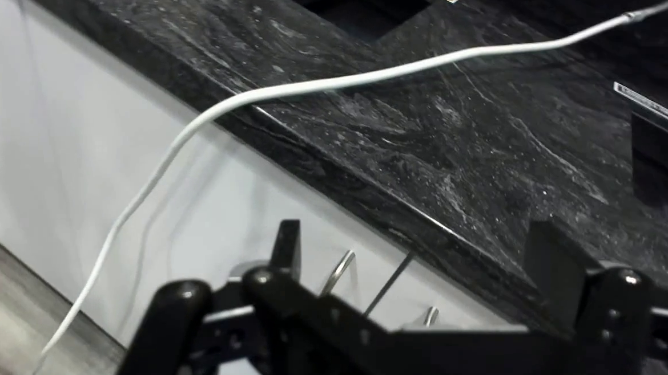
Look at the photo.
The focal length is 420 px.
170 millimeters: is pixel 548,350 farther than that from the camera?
no
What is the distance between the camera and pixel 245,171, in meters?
about 0.385 meters
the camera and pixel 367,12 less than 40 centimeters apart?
no
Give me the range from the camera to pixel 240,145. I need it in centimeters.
about 37.2 centimeters
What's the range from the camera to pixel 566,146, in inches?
about 17.2 inches
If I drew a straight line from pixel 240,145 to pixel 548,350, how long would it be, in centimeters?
about 31.9 centimeters
